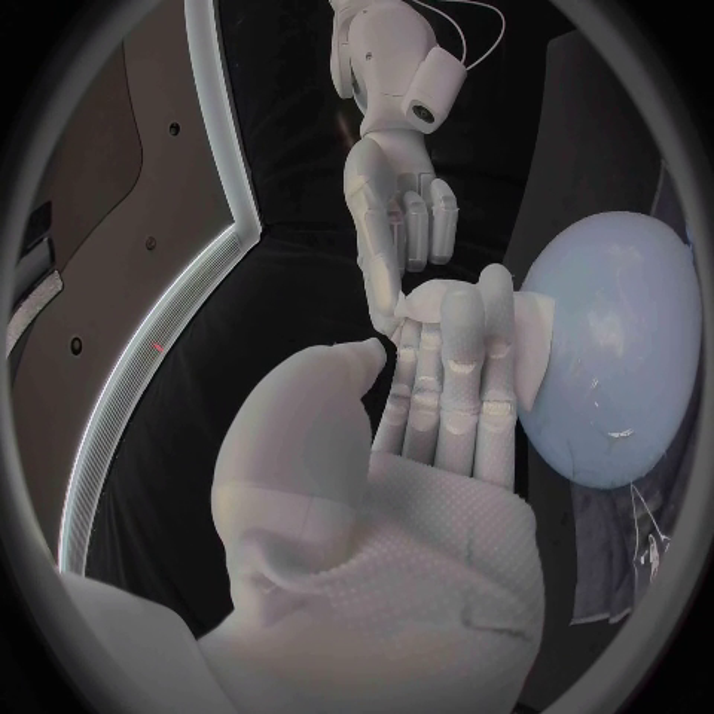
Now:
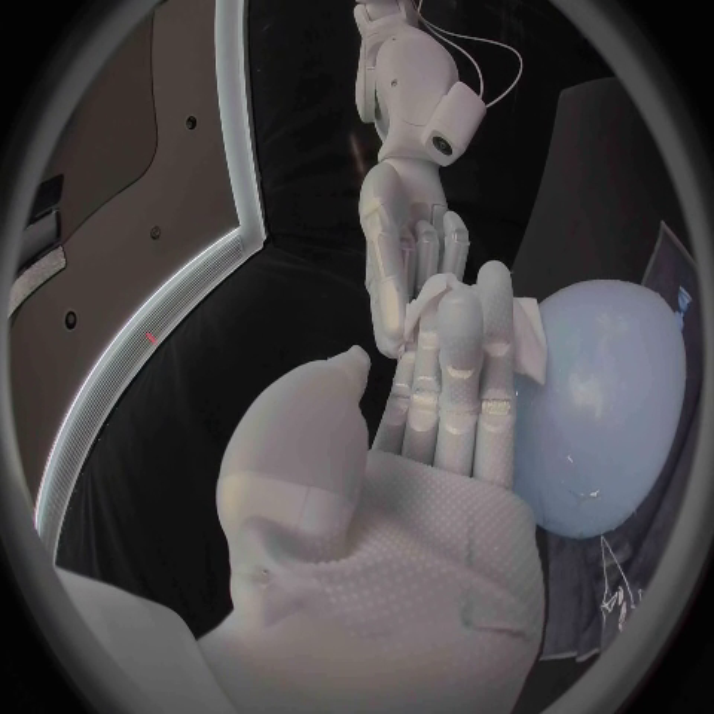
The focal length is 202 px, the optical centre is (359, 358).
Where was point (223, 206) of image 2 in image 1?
[216, 205]
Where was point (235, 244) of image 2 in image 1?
[232, 241]
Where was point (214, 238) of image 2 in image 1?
[210, 239]
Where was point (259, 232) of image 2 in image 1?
[255, 225]
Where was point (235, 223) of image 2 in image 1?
[230, 220]
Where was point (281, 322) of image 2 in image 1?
[285, 309]
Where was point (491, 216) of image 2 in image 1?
[488, 177]
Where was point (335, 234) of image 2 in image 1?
[331, 215]
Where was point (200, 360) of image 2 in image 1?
[207, 360]
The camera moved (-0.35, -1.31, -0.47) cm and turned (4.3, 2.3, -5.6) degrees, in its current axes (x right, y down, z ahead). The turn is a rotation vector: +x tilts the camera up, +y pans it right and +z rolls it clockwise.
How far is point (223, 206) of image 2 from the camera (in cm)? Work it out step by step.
Same point in image 1: (216, 205)
Lens distortion: too large to triangulate
Estimated depth ≈ 101.4 cm
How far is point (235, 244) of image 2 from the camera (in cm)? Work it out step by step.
Same point in image 1: (232, 241)
Lens distortion: too large to triangulate
Estimated depth ≈ 119.7 cm
